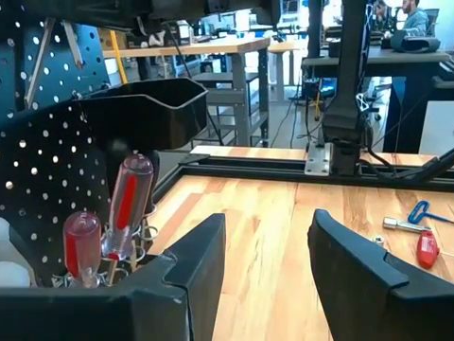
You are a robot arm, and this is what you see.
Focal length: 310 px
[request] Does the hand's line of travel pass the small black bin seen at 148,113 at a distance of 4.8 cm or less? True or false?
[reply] False
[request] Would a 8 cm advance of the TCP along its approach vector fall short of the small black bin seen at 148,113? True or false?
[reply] True
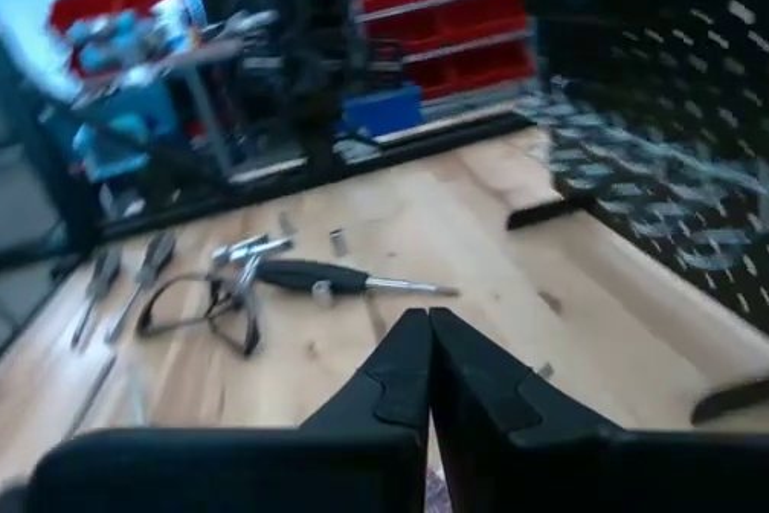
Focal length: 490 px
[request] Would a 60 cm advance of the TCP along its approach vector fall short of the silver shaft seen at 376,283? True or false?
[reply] False
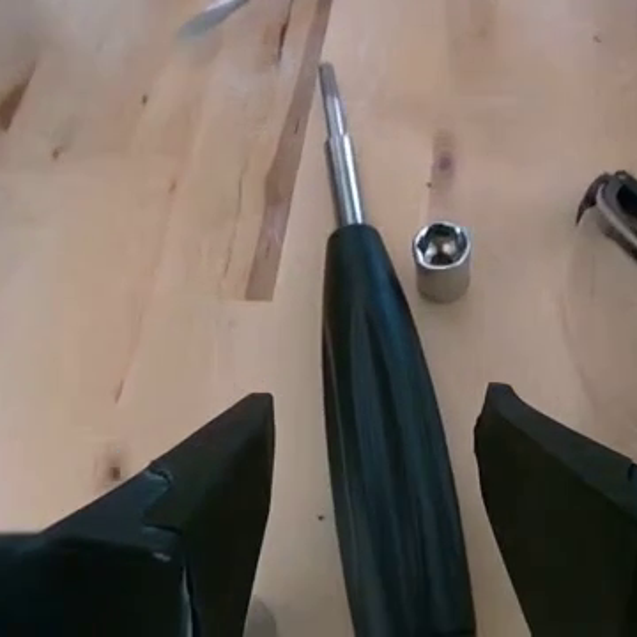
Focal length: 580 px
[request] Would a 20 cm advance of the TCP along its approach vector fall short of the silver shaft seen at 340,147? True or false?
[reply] False
